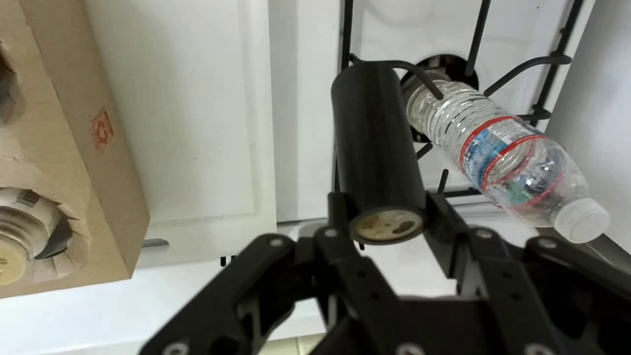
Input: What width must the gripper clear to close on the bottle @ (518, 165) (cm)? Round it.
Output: The breadth of the bottle @ (518, 165) is about 6cm.
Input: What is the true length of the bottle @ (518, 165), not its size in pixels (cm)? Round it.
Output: At its longest, the bottle @ (518, 165) measures roughly 21cm.
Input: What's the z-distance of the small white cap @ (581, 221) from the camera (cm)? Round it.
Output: Seen from the camera, the small white cap @ (581, 221) lies at a depth of 23cm.
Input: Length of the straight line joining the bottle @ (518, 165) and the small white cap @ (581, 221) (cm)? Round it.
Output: The bottle @ (518, 165) and the small white cap @ (581, 221) are 5cm apart.
